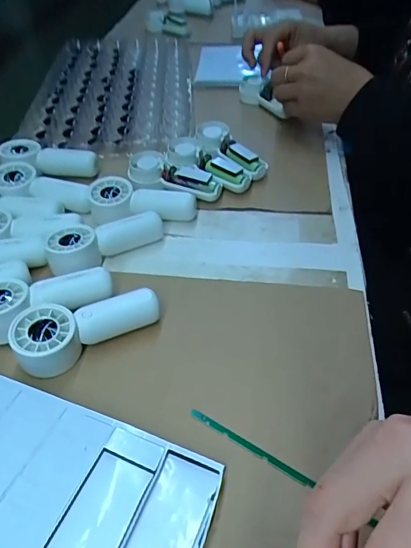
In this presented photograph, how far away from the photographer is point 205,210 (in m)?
0.478

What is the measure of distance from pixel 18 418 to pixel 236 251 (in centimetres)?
23.7

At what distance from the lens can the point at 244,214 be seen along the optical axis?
1.547 ft

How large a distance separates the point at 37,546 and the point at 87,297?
0.179m

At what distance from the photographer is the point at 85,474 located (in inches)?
10.39

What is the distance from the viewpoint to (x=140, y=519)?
0.250m

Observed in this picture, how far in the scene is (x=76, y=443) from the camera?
0.276 meters

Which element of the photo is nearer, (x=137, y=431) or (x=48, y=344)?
(x=137, y=431)

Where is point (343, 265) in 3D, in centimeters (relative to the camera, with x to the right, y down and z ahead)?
(12.9, -0.8, 40.8)

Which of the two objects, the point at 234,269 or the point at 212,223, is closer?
the point at 234,269

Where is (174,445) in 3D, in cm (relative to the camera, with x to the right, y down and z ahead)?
(-2.0, 10.8, 27.6)

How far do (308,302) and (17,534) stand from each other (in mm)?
267

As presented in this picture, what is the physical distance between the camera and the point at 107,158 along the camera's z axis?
21.97 inches

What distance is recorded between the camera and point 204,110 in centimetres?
63.6

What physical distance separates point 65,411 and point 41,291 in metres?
0.110

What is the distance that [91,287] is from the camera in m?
0.368

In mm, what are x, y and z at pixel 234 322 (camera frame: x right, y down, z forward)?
(25, 42, 374)

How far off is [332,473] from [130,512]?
135mm

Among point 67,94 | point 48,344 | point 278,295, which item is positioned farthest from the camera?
point 67,94

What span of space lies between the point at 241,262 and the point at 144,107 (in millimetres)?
335

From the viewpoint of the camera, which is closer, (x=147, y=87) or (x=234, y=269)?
(x=234, y=269)

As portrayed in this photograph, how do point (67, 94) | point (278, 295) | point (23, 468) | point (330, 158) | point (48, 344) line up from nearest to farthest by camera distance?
point (23, 468)
point (48, 344)
point (278, 295)
point (330, 158)
point (67, 94)

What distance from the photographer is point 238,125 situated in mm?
650
